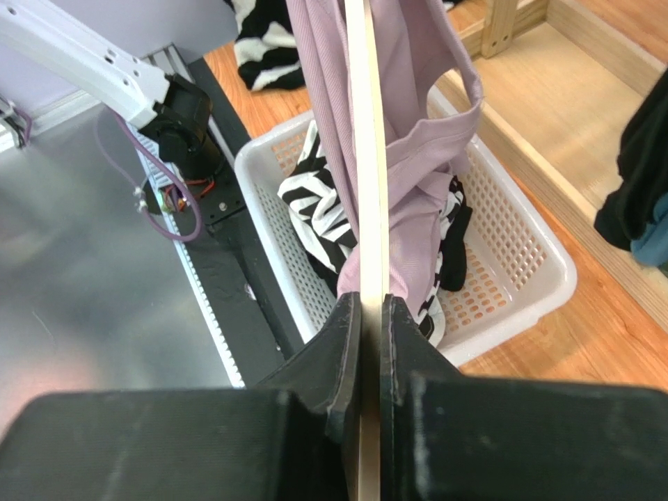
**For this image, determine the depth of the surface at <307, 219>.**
52.9 centimetres

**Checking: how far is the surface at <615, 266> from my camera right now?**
48.3 centimetres

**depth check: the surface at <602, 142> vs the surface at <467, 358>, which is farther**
the surface at <602, 142>

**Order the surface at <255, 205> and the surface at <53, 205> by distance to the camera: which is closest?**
the surface at <255, 205>

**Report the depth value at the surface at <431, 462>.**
3.1 centimetres

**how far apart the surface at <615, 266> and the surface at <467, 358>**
23.0 centimetres

